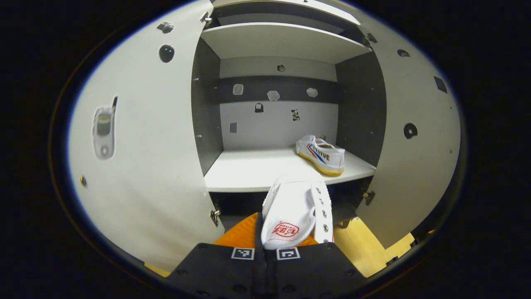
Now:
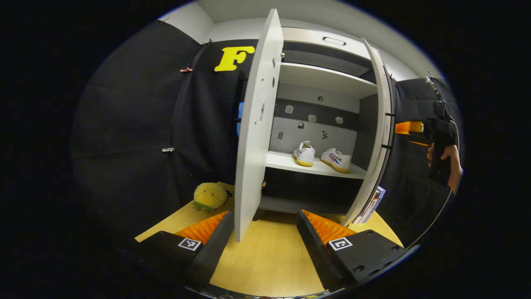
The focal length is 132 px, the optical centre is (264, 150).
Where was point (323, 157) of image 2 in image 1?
[298, 148]
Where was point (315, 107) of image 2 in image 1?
[275, 80]
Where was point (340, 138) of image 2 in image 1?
[317, 116]
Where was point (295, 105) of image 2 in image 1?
[246, 83]
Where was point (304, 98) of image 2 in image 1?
[258, 71]
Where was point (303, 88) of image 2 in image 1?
[254, 58]
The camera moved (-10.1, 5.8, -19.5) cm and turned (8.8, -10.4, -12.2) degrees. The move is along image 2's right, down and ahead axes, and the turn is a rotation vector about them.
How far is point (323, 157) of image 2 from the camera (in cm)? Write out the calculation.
In image 1: (298, 148)
Lens distortion: small
Corrected for the turn = (298, 148) rotated by (-8.8, 10.4, 12.2) degrees = (323, 179)
Parallax in y = 179 − 157 = 22 px
Pixels from centre = 179 − 150 = 29 px
Depth = (focal length × move down − pixels from centre × move ahead) ÷ parallax = (132 × 5.8 − 29 × (-19.5)) ÷ 22 = (765.6 − (-565.5)) ÷ 22 = 1331.1 ÷ 22 = 60.5 cm
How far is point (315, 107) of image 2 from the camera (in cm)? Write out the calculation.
In image 1: (275, 80)
Lens distortion: too large to triangulate
Depth by eye ≈ 66.1 cm
